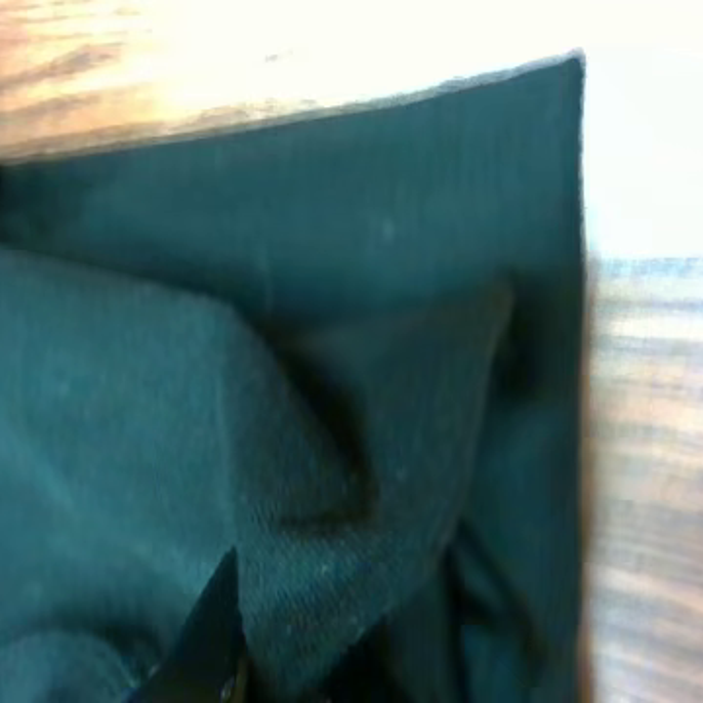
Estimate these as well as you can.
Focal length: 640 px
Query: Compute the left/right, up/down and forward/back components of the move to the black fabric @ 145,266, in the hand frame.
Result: Left by 0.039 m / up by 0.014 m / forward by 0.112 m.
